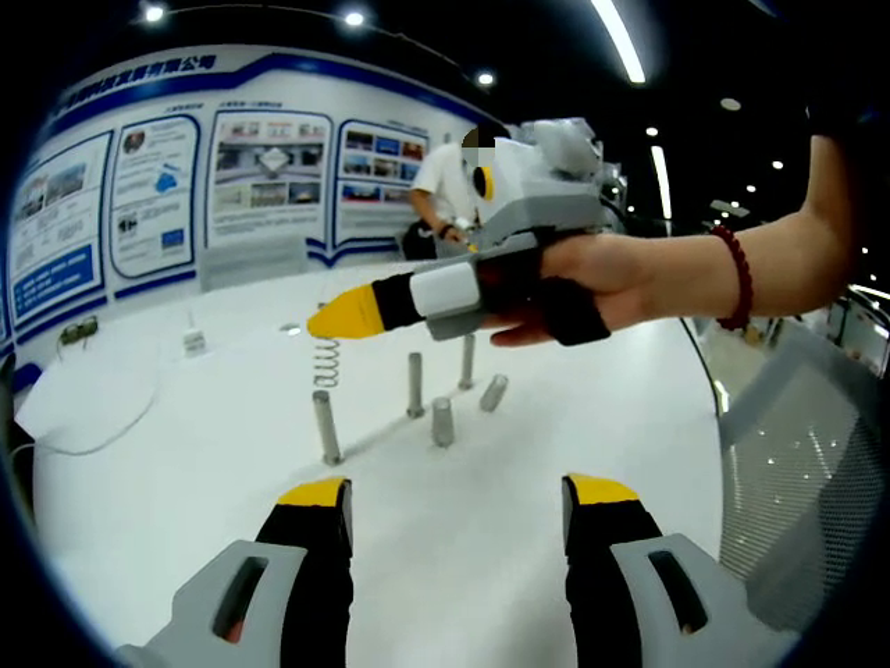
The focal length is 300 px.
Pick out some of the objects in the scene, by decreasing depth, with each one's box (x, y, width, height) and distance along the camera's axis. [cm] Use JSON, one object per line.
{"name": "gray mesh chair", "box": [199, 235, 108, 57], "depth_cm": 81.6}
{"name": "gray metal cylinder", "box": [459, 334, 17, 56], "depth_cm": 29.6}
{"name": "gray metal cylinder", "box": [480, 374, 28, 38], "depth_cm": 28.4}
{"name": "gray metal cylinder", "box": [406, 352, 18, 67], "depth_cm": 25.4}
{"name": "gray metal cylinder", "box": [432, 397, 23, 50], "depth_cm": 23.5}
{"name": "gray metal cylinder", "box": [313, 390, 29, 75], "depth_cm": 18.6}

